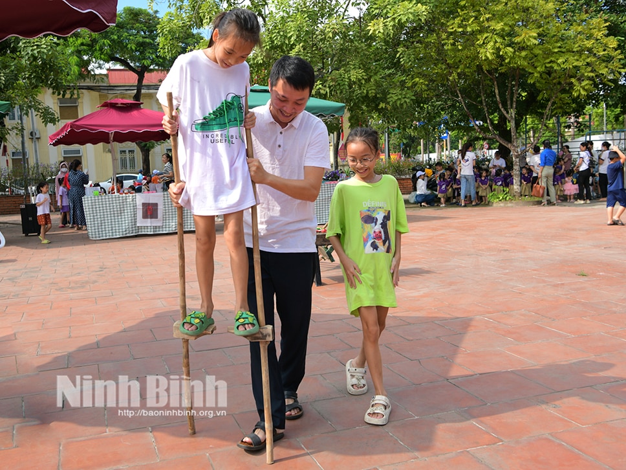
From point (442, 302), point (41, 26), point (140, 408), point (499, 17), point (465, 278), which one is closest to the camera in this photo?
point (140, 408)

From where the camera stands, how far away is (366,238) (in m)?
3.42

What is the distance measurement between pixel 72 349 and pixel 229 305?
1.80m

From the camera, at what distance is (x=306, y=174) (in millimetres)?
3004

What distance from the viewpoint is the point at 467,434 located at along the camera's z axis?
3.12 metres

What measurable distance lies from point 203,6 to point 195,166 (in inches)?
527

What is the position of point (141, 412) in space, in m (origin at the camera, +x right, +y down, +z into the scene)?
(-0.99, 1.02, 3.53)

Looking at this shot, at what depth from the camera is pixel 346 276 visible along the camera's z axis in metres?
3.44

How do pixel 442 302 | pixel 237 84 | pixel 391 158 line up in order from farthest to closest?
pixel 391 158, pixel 442 302, pixel 237 84

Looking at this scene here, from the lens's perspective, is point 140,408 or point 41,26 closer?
point 140,408

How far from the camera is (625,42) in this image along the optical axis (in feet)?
64.9

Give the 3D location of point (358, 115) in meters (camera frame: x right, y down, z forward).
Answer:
(1.26, -3.31, 17.04)

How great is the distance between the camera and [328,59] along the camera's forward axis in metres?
15.7

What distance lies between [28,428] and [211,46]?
2.25 meters

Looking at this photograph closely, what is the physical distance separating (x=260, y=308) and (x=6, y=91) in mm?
13299

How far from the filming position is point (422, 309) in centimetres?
579

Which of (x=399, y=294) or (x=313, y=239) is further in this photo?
(x=399, y=294)

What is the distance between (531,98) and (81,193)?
16.1 m

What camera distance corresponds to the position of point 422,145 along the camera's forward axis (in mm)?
43345

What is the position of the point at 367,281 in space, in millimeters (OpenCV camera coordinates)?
(300, 254, 3378)

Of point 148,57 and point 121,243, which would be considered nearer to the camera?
point 121,243

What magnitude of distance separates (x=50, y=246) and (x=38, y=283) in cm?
480

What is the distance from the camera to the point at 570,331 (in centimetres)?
485
